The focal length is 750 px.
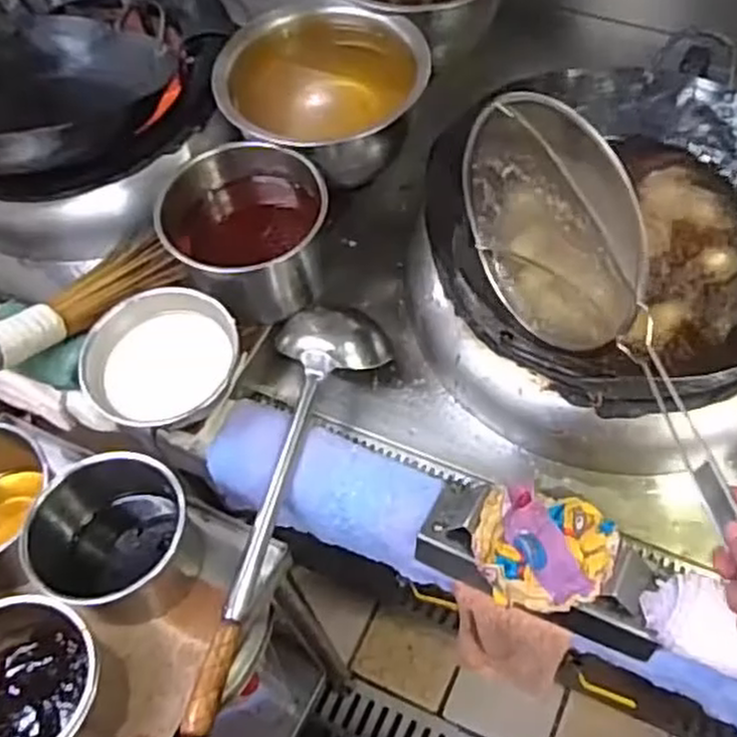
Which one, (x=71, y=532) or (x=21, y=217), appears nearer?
(x=71, y=532)

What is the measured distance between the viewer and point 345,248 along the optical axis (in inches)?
41.03

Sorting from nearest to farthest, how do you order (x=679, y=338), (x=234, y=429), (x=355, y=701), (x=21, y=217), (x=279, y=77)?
(x=679, y=338), (x=234, y=429), (x=279, y=77), (x=21, y=217), (x=355, y=701)

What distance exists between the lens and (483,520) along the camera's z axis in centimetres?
73.0

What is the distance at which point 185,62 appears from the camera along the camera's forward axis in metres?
1.11

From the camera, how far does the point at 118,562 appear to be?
84.7cm

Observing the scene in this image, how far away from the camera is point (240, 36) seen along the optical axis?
1.00 metres

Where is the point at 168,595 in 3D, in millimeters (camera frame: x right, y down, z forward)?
(-207, 240, 799)

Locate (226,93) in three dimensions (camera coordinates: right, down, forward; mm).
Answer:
(-170, -336, 958)

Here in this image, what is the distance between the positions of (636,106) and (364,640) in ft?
3.54

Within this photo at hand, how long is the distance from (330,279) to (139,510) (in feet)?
1.23

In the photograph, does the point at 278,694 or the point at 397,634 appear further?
the point at 397,634

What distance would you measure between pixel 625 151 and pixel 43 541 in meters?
0.77

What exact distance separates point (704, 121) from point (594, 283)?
350mm

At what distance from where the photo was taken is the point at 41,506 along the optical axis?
30.46 inches

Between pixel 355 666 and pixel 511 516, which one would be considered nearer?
pixel 511 516

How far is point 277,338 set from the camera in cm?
90.9

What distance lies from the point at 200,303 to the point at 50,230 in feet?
1.27

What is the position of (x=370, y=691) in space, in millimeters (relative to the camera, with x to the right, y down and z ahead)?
(8, 627, 1437)

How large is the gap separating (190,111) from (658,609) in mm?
874

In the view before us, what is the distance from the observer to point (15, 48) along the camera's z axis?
1.18 m

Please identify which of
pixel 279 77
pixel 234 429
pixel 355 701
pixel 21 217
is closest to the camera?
pixel 234 429

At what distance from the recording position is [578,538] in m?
0.73
